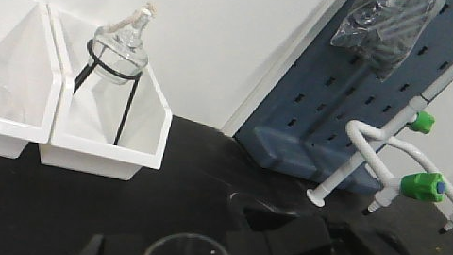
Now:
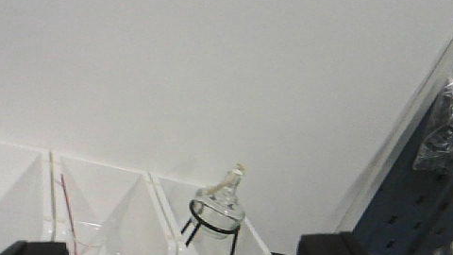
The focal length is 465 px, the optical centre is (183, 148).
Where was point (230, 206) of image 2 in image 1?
[133, 49]
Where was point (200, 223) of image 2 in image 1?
[96, 63]
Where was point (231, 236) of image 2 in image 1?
[131, 83]
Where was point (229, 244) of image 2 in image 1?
[128, 91]
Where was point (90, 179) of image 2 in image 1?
out of view
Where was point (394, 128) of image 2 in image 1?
[321, 1]
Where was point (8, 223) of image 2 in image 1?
out of view
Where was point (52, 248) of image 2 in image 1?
on the gripper
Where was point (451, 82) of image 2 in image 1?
out of view
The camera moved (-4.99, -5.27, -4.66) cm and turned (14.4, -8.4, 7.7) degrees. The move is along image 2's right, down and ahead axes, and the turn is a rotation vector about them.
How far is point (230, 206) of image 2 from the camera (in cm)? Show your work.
In image 1: (133, 49)
Lens distortion: small
Corrected for the turn = (133, 49) rotated by (-14.4, 8.4, -7.7) degrees = (197, 170)
Disparity in y = 170 - 206 = -36 px
Pixels from centre = 170 - 148 = 22 px
Depth = (focal length · move down - pixels from centre · move ahead) / disparity = (465 · (-5.27) - 22 · (-4.66)) / (-36) = (-2450.55 - (-102.52)) / (-36) = -2348.03 / (-36) = 65.2 cm
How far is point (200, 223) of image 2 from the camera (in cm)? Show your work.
In image 1: (96, 63)
Lens distortion: small
Corrected for the turn = (96, 63) rotated by (-14.4, 8.4, -7.7) degrees = (163, 189)
Disparity in x = 163 - 200 = -37 px
Pixels from centre = 163 - 183 = -20 px
Depth = (focal length · move right - pixels from centre · move ahead) / disparity = (465 · (-4.99) - (-20) · (-4.66)) / (-37) = (-2320.35 - 93.2) / (-37) = -2413.55 / (-37) = 65.2 cm
